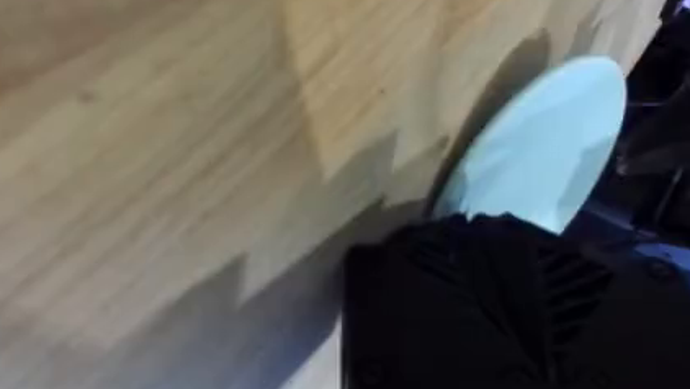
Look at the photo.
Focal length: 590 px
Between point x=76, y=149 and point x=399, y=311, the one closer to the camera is point x=76, y=149.
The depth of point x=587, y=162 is 23.7 centimeters.
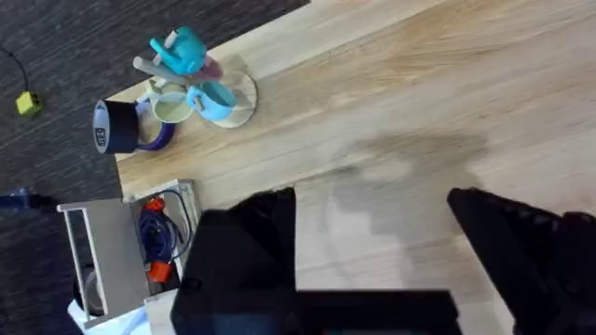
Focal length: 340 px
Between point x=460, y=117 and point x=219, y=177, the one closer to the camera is point x=460, y=117.
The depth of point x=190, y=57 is 42.2 centimeters.
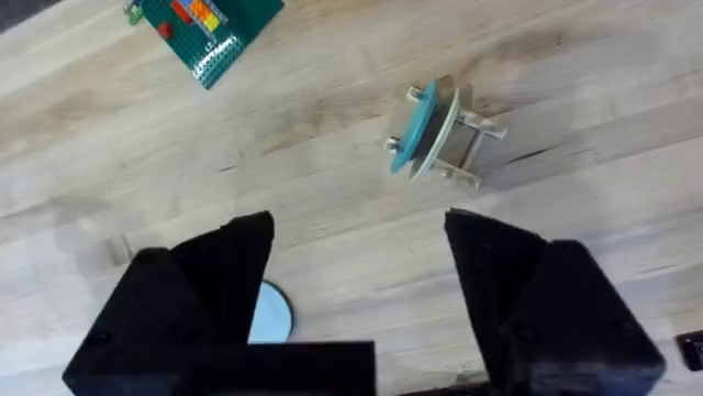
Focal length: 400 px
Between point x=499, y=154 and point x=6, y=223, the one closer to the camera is point x=499, y=154.
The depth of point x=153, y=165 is 60.7 centimeters.
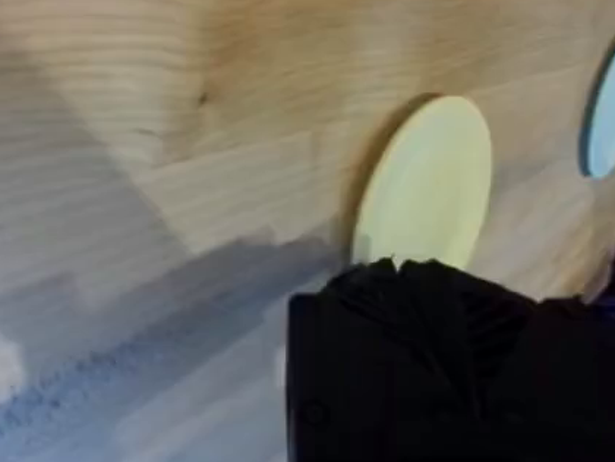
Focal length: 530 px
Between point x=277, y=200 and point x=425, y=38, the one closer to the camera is point x=277, y=200.
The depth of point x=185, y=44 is 14.1 centimeters.
